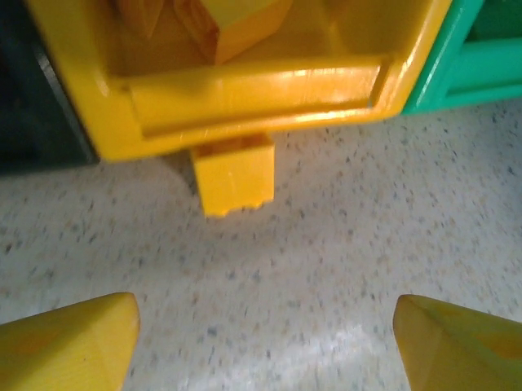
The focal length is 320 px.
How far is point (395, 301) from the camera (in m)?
0.17
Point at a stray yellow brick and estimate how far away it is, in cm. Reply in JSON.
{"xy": [225, 28], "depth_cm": 11.8}
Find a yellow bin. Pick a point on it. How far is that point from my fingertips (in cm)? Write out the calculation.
Where the fingertips would meet: pixel (265, 311), depth ≈ 9.3 cm
Yellow bin: pixel (343, 60), depth ≈ 11.5 cm
Ahead = object depth − fingertip depth = 11.5 − 9.3 = 2.2 cm
Right of the fingertips ≈ 2.9 cm
Down from the fingertips ≈ -8.3 cm
Distance = √(ahead² + right² + down²) = √(2.2² + 2.9² + (-8.3)²) = 9.1 cm
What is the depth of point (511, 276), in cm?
18.2
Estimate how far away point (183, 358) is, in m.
0.14
